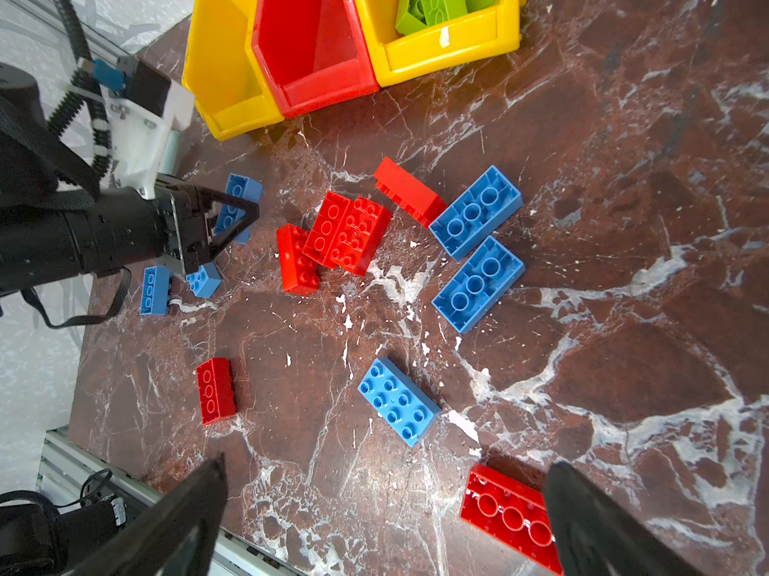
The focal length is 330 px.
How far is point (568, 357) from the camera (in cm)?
22.3
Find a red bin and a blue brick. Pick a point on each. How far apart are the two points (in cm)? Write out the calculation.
Red bin: at (307, 37), depth: about 37.3 cm
Blue brick: at (490, 200), depth: about 25.5 cm
Difference in the image plane: about 26.7 cm
Depth difference = 37.3 - 25.5 = 11.8 cm
Distance = sqrt(difference in the image plane^2 + depth difference^2) = sqrt(26.7^2 + 11.8^2) = 29.2 cm
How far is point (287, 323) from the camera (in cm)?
35.5
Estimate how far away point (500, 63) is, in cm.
27.5
